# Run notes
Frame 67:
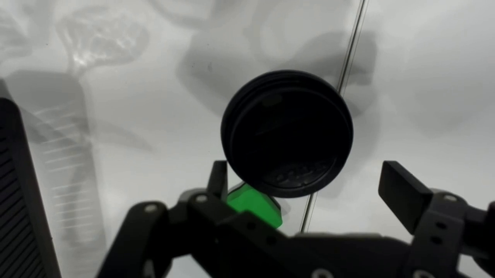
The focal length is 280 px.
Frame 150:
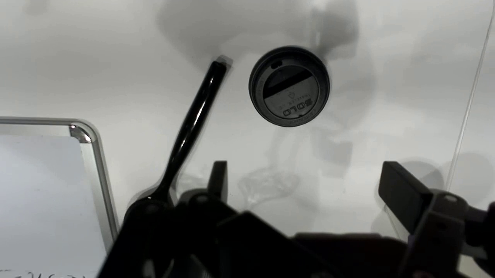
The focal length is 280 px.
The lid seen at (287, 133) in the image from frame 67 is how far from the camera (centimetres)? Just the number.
16.0
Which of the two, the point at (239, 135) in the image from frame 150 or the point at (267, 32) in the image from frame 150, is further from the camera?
point at (239, 135) in the image from frame 150
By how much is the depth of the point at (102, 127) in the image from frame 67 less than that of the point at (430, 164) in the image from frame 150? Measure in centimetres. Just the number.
5.6
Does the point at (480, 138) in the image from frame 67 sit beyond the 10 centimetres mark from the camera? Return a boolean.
True
